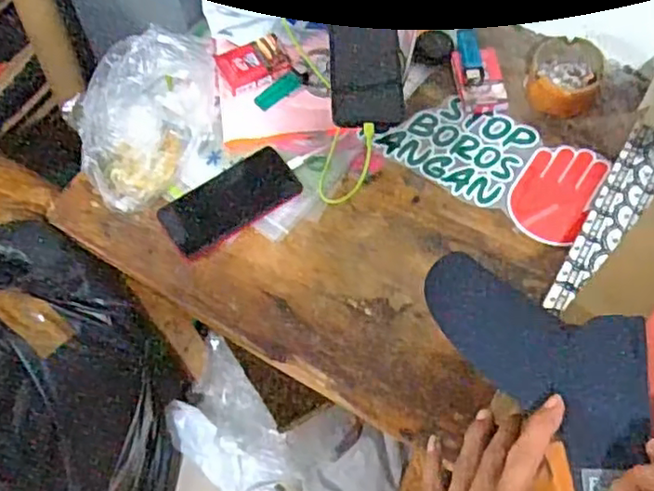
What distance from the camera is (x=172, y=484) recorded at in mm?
1279

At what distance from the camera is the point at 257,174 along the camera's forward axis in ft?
2.572

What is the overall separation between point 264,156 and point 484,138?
0.262 meters

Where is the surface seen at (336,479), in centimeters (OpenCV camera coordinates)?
(1.9, 44.8, 125.0)

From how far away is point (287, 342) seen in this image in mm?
647

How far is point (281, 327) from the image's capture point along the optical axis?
25.60 inches

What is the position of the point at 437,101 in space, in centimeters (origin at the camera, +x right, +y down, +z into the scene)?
(13.5, -17.6, 80.0)

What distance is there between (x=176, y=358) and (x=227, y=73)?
21.24 inches

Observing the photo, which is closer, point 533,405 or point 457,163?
point 533,405

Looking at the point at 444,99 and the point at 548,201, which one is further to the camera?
the point at 444,99

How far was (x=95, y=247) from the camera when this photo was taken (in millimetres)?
728

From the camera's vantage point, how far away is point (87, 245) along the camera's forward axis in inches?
28.54

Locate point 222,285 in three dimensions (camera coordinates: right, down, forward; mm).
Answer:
(-110, 42, 686)

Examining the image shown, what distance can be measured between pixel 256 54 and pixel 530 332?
521mm

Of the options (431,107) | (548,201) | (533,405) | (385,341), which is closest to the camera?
(533,405)

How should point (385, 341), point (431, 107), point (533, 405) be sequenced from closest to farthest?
point (533, 405)
point (385, 341)
point (431, 107)

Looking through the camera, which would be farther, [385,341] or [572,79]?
[572,79]

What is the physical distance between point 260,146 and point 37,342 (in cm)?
33.3

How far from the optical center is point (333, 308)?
66.8 centimetres

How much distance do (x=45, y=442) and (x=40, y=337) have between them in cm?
11.5

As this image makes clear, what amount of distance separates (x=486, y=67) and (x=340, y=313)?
14.63 inches

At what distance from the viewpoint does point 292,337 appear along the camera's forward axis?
64.7 centimetres

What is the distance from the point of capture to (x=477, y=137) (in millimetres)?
773
